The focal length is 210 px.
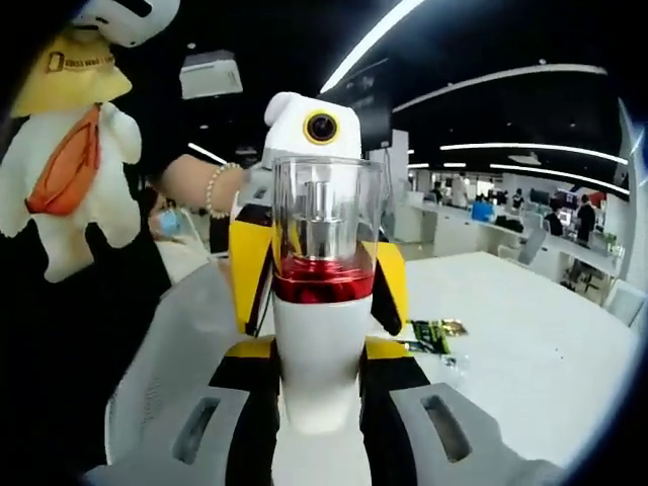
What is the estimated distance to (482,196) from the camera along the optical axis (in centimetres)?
424.0

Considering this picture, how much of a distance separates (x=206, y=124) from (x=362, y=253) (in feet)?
17.517

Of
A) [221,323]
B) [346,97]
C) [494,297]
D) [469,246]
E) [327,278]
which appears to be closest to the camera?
[327,278]

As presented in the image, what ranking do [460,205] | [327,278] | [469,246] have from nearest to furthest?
[327,278]
[469,246]
[460,205]

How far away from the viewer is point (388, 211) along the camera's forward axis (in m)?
4.177

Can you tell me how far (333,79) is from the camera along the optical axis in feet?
7.238

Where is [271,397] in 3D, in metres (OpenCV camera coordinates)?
(-0.017, 0.054, 0.060)

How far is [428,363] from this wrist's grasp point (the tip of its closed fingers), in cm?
31.1

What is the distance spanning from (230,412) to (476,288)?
2.560 feet

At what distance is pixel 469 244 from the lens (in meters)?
2.290

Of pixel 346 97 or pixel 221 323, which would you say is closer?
pixel 221 323

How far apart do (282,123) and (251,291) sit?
4.85 inches

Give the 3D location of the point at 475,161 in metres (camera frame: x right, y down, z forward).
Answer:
(3.980, -2.134, 4.158)

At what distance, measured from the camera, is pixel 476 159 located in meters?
4.119

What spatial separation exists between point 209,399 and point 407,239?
4.116m

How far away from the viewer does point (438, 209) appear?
3238 mm

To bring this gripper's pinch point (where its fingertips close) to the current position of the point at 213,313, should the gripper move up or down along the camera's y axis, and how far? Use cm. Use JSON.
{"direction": "down", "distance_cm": 6.5}

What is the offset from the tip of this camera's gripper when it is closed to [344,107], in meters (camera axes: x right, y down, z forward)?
(0.007, -0.161, 0.013)

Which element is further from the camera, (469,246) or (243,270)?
(469,246)

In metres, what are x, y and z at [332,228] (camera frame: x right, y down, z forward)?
(0.004, -0.005, 0.069)

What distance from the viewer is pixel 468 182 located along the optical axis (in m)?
4.395

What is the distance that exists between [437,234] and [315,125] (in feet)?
10.566

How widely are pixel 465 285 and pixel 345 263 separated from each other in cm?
74.7

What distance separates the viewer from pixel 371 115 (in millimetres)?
633

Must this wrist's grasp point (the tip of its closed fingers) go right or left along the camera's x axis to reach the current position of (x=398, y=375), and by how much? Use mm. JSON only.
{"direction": "right", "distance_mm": 19}

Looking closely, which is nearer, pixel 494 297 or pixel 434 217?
pixel 494 297

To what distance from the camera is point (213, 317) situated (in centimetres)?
32.6
